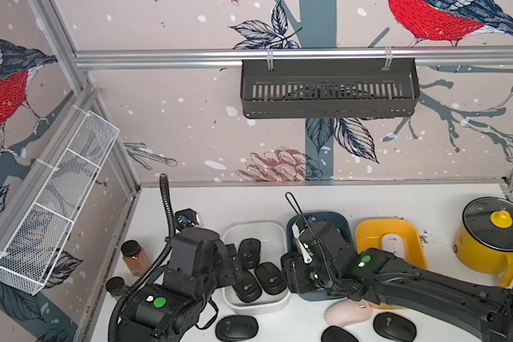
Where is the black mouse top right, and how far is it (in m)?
(394, 328), 0.907 m
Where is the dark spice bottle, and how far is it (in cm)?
(114, 285), 89.2 cm
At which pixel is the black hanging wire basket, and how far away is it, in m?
(270, 89), 0.957 m
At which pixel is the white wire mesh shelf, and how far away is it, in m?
(32, 250), 0.812 m
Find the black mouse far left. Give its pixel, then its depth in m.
(229, 328), 0.908 m
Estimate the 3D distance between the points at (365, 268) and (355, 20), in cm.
60.1
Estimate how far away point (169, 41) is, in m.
0.940
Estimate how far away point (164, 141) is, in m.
1.170
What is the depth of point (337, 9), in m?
0.899
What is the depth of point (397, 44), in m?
0.956
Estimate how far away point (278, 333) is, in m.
0.923
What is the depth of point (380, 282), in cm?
59.9
